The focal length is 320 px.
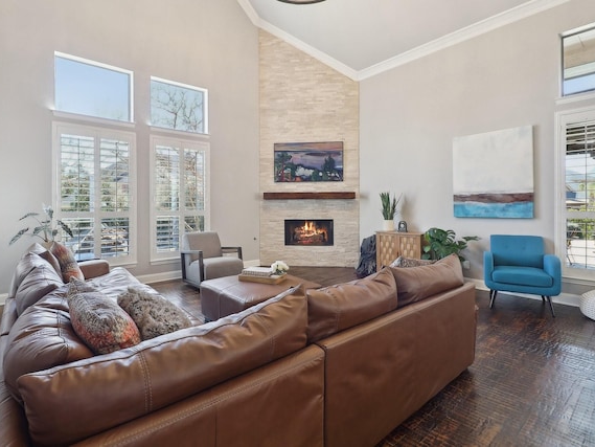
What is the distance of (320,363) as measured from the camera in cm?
133

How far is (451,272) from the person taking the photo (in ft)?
7.50

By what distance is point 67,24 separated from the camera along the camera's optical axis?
454 cm

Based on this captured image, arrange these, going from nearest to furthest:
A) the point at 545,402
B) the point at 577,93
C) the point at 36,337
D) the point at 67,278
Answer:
the point at 36,337, the point at 545,402, the point at 67,278, the point at 577,93

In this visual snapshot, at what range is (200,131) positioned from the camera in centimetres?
608

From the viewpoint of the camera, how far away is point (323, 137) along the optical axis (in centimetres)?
685

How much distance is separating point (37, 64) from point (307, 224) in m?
5.14

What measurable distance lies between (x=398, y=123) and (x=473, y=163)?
1.62m

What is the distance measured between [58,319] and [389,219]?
542 centimetres

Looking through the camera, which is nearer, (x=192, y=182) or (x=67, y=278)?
(x=67, y=278)

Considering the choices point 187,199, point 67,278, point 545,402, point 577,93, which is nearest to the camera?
point 545,402

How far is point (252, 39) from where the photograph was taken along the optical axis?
6.74m

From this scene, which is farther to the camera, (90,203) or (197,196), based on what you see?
(197,196)

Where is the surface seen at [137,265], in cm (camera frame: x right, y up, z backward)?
(-265, -69, -527)

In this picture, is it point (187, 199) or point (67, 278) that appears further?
point (187, 199)

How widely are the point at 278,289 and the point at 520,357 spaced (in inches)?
84.0

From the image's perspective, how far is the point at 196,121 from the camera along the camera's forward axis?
6033mm

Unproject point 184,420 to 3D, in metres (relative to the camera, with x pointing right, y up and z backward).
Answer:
(-0.32, -0.56, -0.92)

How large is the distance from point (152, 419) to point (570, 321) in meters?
4.36

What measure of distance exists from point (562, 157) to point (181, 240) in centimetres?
578

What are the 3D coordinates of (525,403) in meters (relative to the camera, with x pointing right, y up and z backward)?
(1.46, -1.15, -2.13)

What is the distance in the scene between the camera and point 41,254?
115 inches

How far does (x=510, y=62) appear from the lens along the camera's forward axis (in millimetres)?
4675
